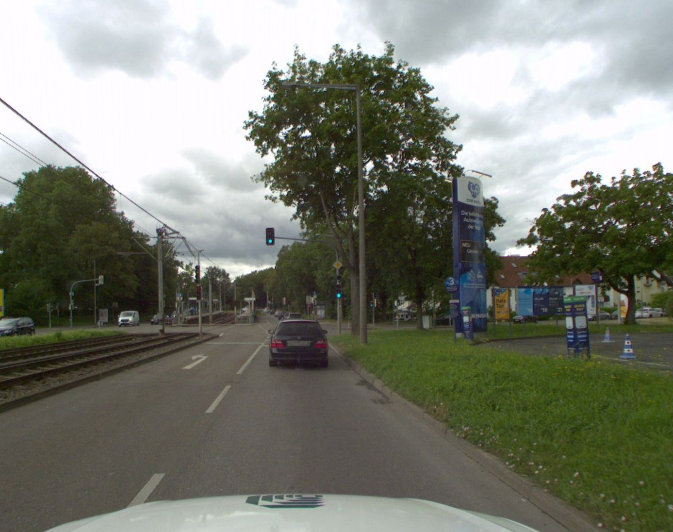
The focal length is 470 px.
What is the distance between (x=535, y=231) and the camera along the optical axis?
120ft

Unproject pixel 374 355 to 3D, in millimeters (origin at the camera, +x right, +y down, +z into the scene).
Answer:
(1036, 2628, 14003)

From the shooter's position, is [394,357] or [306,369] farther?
[306,369]

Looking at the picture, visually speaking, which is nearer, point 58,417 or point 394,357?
point 58,417

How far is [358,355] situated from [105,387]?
7.77m

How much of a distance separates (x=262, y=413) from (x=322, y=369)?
6108 millimetres

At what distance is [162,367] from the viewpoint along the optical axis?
13300 mm

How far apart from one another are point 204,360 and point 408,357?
23.5ft

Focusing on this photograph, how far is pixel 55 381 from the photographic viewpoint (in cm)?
938

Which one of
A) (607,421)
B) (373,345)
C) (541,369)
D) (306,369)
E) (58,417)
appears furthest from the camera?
(373,345)

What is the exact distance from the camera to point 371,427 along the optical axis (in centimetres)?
654

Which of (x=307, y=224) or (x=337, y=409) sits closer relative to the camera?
(x=337, y=409)

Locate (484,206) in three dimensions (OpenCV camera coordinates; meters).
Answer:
(7.74, -3.07, 27.18)

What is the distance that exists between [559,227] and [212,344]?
24131mm

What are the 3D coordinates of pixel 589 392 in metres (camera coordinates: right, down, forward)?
(3.21, 1.64, 6.41)

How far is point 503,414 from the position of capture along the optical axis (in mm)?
5913

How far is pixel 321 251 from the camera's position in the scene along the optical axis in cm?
6263

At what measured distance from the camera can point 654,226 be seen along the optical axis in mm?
28264

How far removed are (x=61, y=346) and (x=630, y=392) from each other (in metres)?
22.8

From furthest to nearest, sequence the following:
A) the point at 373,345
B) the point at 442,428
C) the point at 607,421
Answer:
the point at 373,345 → the point at 442,428 → the point at 607,421

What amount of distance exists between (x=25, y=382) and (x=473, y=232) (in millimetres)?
19426

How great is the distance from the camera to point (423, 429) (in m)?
6.43

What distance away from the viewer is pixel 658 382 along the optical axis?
6846 millimetres
